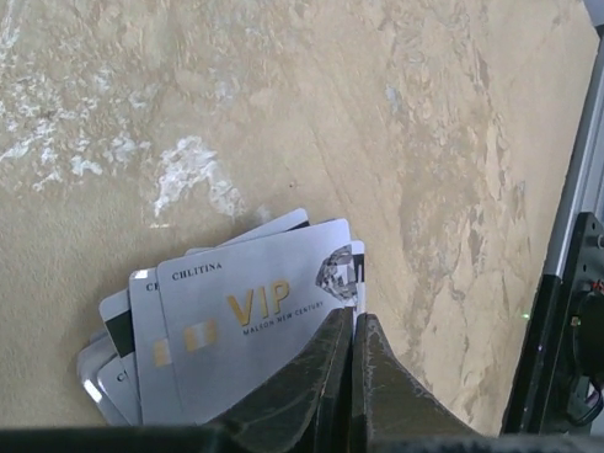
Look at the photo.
<question>Find the depth of the fanned silvery-white cards near (x=223, y=328). Measure in m.</question>
<answer>0.189</answer>
<question>Looking at this photo, would you say the surface at (x=464, y=410) is nearer to the camera than the surface at (x=85, y=149)?</question>
<answer>Nope</answer>
<question>I'd like the distance from the camera to the surface at (x=447, y=363). Measure in m.</question>
<answer>0.313</answer>
<question>Report the point-to-point distance between the fanned silvery-white cards near (x=223, y=328) and the surface at (x=447, y=363). Measure in m.</question>
<answer>0.176</answer>
<question>What distance separates the surface at (x=143, y=209) from the camera in m?</question>
<answer>0.196</answer>
<question>How much distance separates the camera from the surface at (x=486, y=75) in m?</question>
<answer>0.339</answer>
